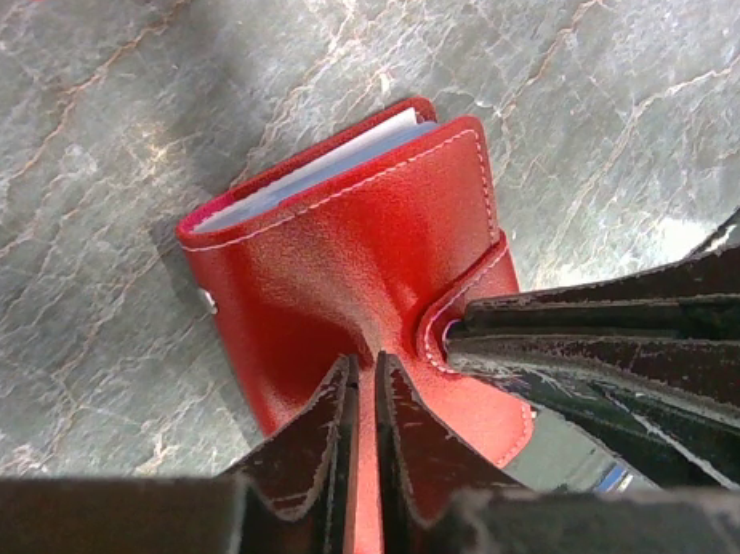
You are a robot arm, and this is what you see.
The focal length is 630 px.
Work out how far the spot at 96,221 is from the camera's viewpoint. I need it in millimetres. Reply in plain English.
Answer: The spot at 96,221 has a depth from the camera of 125 mm.
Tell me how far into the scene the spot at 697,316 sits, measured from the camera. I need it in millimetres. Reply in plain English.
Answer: In camera coordinates, the spot at 697,316 has a depth of 113 mm.
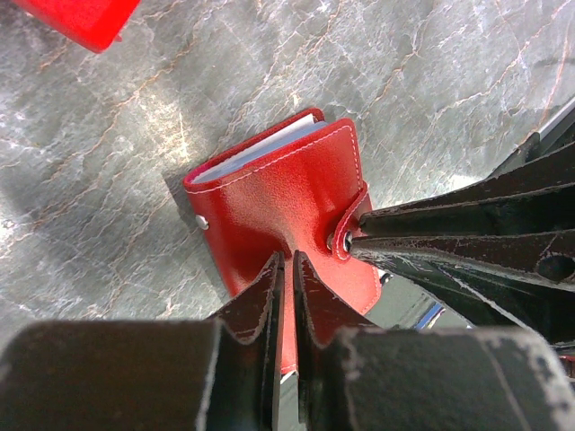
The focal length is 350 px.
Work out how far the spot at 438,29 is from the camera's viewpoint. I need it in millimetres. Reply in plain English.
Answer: The spot at 438,29 has a depth from the camera of 199 mm.
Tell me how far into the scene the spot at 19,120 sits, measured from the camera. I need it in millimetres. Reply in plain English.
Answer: In camera coordinates, the spot at 19,120 has a depth of 102 mm.
